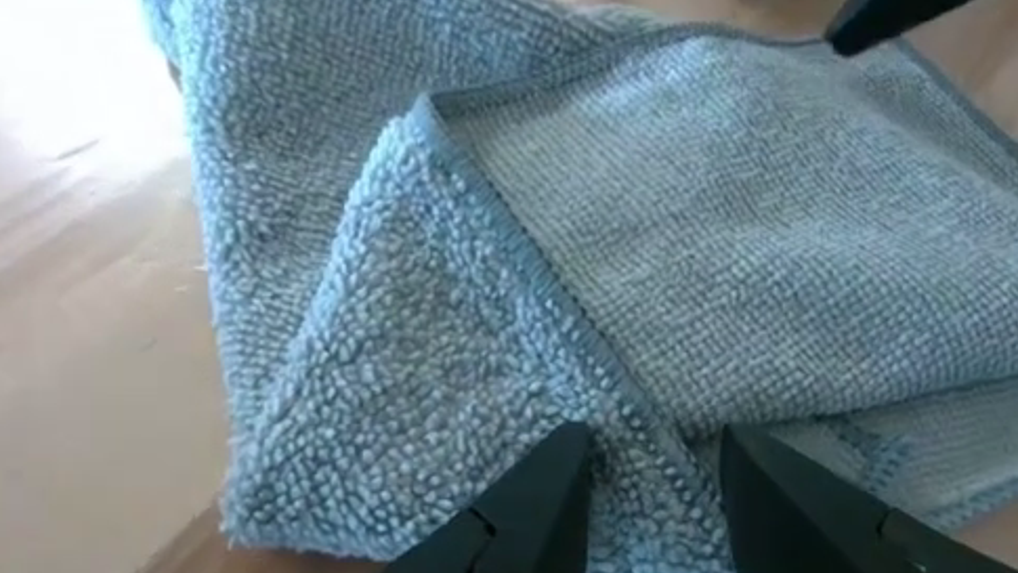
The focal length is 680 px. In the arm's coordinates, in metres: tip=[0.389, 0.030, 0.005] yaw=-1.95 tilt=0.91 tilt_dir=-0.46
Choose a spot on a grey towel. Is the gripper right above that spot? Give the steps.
Grey towel: pixel (649, 408)
Going straight down, the gripper lands at: (665, 456)
Gap right in the picture ≈ -0.002 m
Gap up in the picture ≈ 0.008 m
Picture right, in the arm's axes = (cos(yaw), sin(yaw)) = (cos(-1.95), sin(-1.95)) = (-0.370, -0.929)
Picture up, in the arm's axes = (-sin(yaw), cos(yaw)) = (0.929, -0.370)
Move = gap right * picture right + gap up * picture up = -0.002 * (-0.370, -0.929) + 0.008 * (0.929, -0.370) = (0.008, -0.001) m
Goal = tip + move = (0.389, 0.030) + (0.008, -0.001) = (0.397, 0.029) m
Length of the move = sqrt(0.008^2 + (-0.001)^2) = 0.008 m
Lined up (within 0.02 m)? 0.008 < 0.02, so yes
